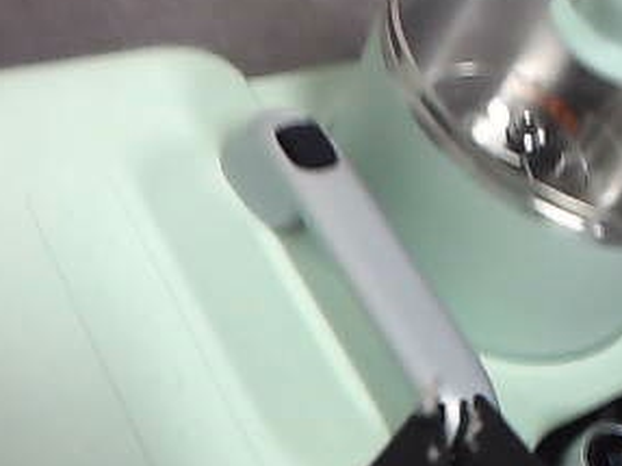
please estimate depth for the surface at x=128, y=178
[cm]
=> 34.0 cm
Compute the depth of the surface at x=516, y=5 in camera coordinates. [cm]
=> 39.9 cm
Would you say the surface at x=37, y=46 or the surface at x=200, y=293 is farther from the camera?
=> the surface at x=37, y=46
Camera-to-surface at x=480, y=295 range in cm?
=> 34.8 cm
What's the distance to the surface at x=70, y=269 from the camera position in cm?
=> 31.3 cm
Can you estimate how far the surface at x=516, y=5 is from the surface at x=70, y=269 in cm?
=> 20.7 cm
